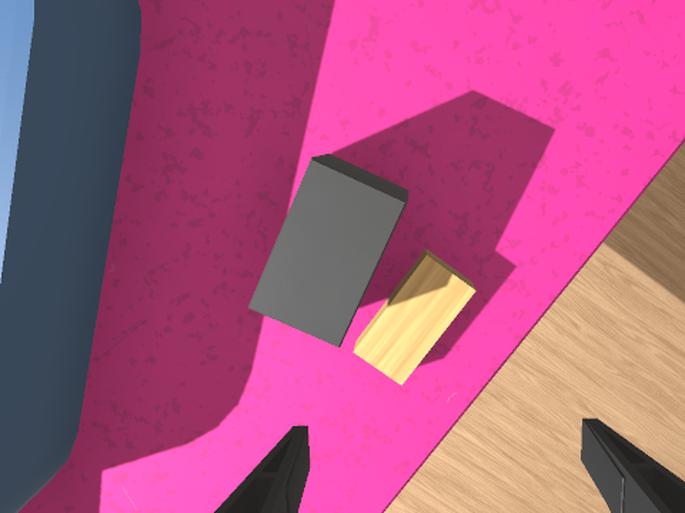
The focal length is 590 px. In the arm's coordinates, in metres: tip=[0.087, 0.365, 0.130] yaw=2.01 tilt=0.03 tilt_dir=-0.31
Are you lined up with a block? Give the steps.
Block: at (414, 317)
Going straight down, the gripper lands at: (429, 310)
Offset right in the picture ≈ -0.006 m
Offset up in the picture ≈ -0.003 m
Picture right, in the arm's axes = (cos(yaw), sin(yaw)) = (cos(2.01), sin(2.01)) = (-0.425, 0.905)
Picture up, in the arm's axes = (-sin(yaw), cos(yaw)) = (-0.905, -0.425)
Move = offset right · picture right + offset up · picture up = -0.006 · (-0.425, 0.905) + (-0.003) · (-0.905, -0.425) = (0.005, -0.004) m
New position = tip + move = (0.087, 0.365) + (0.005, -0.004) = (0.092, 0.361) m
Distance to move = √(0.005² + (-0.004)²) = 0.006 m
Lined up (within 0.02 m)? 0.006 < 0.02, so yes
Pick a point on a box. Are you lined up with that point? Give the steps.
Box: at (328, 248)
Going straight down, the gripper lands at: (429, 310)
Offset right in the picture ≈ -0.038 m
Offset up in the picture ≈ 0.036 m
Picture right, in the arm's axes = (cos(yaw), sin(yaw)) = (cos(2.01), sin(2.01)) = (-0.425, 0.905)
Picture up, in the arm's axes = (-sin(yaw), cos(yaw)) = (-0.905, -0.425)
Move = offset right · picture right + offset up · picture up = -0.038 · (-0.425, 0.905) + 0.036 · (-0.905, -0.425) = (-0.016, -0.050) m
New position = tip + move = (0.087, 0.365) + (-0.016, -0.050) = (0.071, 0.315) m
Distance to move = √((-0.016)² + (-0.050)²) = 0.052 m
Lined up (within 0.02 m)? 0.052 ≥ 0.02, so no
